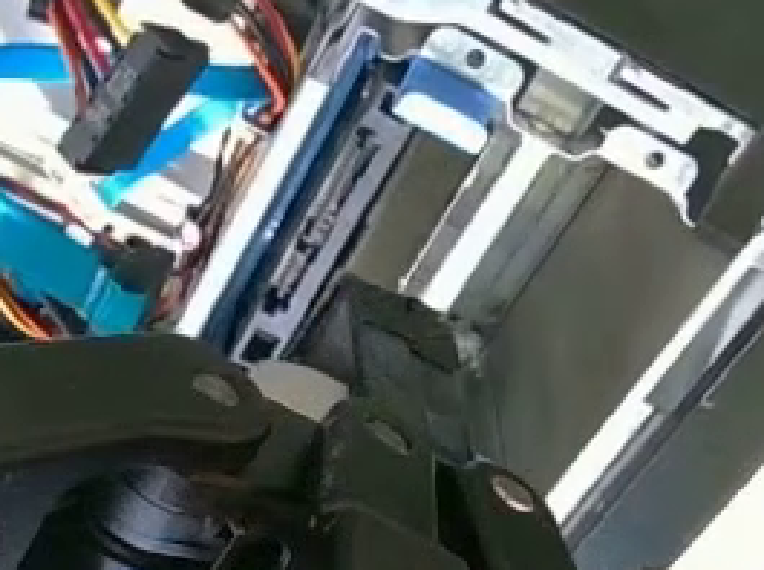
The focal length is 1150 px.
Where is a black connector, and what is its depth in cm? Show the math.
Position in the image: (110, 136)
Edges: (85, 171), (180, 33)
Size in pixels = sqrt((180 - 85)^2 + (171 - 33)^2) = 168 px
True size ≈ 2.5 cm
Distance = focal length * true size / size in pixels = 1150 * 2.5 / 168 = 17.1 cm
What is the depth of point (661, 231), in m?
0.283
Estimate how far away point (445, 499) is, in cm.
13.1
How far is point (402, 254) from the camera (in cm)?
21.6
